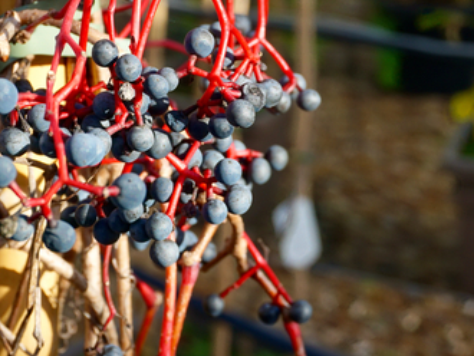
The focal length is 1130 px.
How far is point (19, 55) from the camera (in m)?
0.29
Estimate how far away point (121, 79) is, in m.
0.26
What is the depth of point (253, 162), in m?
0.31
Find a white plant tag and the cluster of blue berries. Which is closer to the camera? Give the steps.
White plant tag: at (298, 233), depth: about 78.9 cm
Cluster of blue berries: at (142, 148), depth: about 25.9 cm
Compare the depths: 25.9 < 78.9
Closer to the camera: cluster of blue berries
